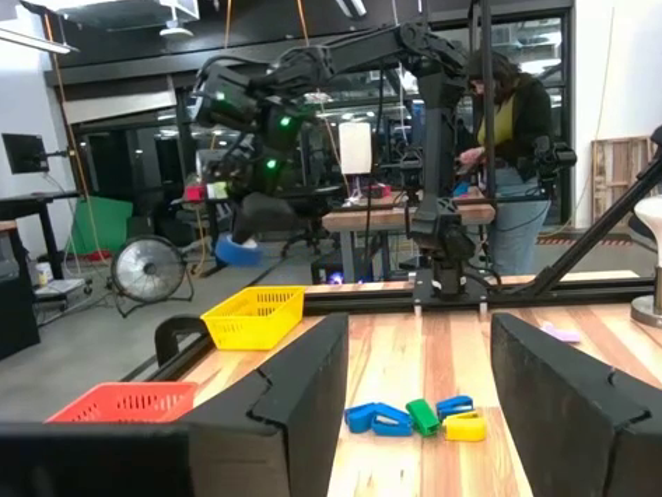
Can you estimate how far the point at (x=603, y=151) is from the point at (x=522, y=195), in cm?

around 317.1 cm

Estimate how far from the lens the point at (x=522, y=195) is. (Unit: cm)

around 188.1 cm

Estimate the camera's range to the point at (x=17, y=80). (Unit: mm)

around 4331 mm

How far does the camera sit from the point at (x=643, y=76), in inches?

around 157.9 in

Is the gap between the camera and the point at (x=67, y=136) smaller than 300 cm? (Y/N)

N

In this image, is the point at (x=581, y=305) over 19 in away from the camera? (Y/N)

Y

